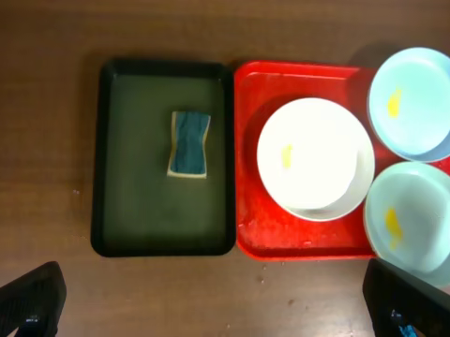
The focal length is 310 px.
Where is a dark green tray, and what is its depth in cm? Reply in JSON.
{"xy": [162, 215], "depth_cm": 42.9}
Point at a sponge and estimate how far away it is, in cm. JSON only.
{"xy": [187, 165], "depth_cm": 42.2}
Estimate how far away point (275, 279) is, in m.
0.439
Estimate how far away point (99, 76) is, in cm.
41.0
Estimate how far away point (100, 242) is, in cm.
40.7
